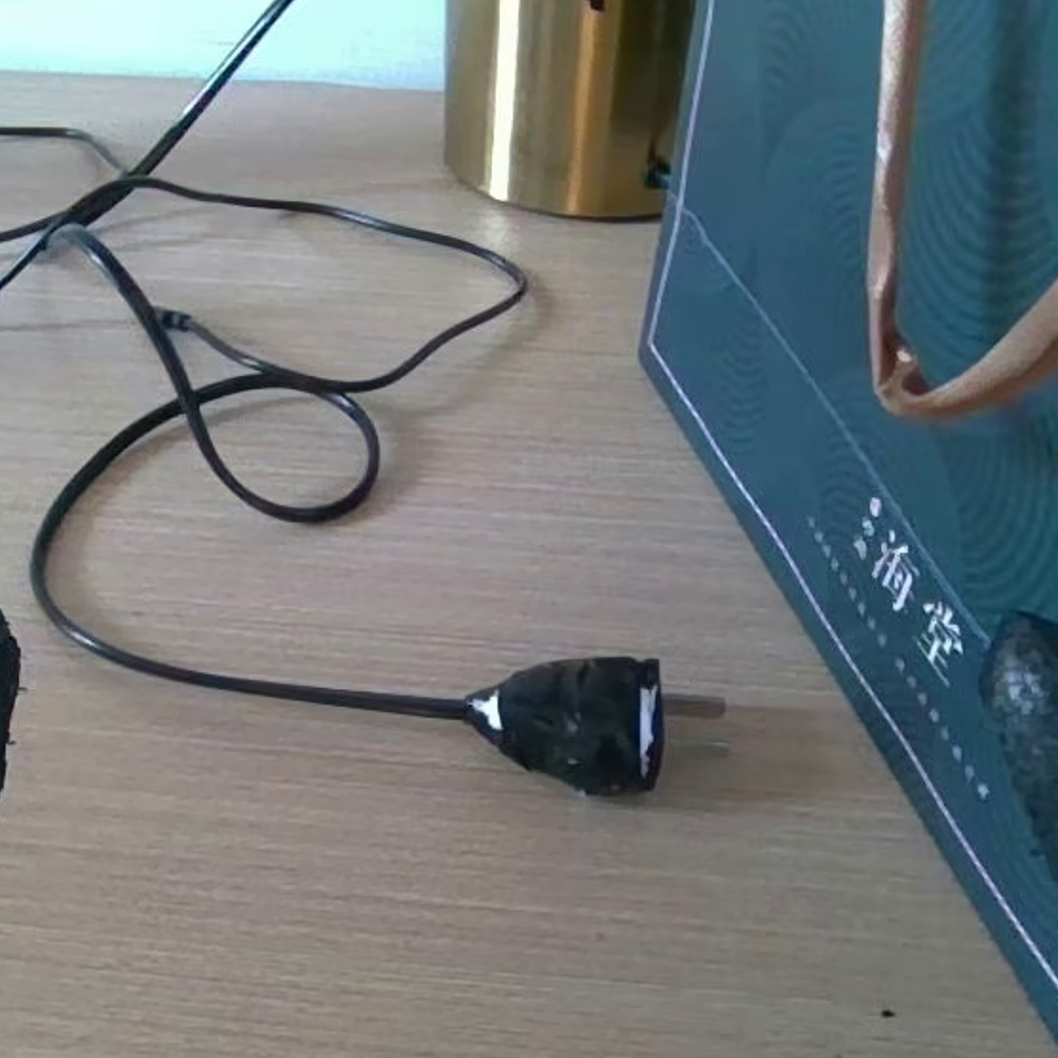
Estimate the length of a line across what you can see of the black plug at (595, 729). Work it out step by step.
Physical size ≈ 3.2 cm
Endpoints: (595, 658), (595, 794)
Size in the image = 794 - 658 = 136 px
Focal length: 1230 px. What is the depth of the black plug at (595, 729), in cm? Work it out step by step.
Distance from the camera = focal length * physical size / size in the image = 1230 * 3.2 / 136 = 28.9 cm
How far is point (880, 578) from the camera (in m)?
0.288
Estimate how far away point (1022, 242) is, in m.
0.217
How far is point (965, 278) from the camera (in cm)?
23.3
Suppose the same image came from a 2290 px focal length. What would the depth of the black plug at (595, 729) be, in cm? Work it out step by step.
Distance from the camera = focal length * physical size / size in the image = 2290 * 3.2 / 136 = 53.9 cm
